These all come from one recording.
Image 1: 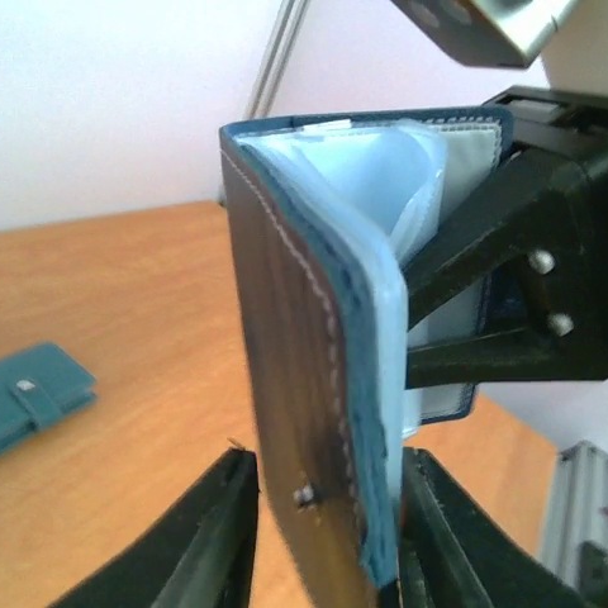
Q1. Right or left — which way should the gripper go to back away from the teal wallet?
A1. right

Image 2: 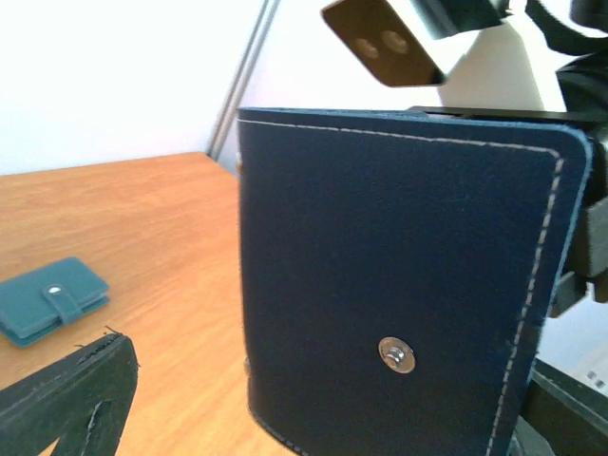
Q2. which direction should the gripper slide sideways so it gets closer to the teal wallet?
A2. left

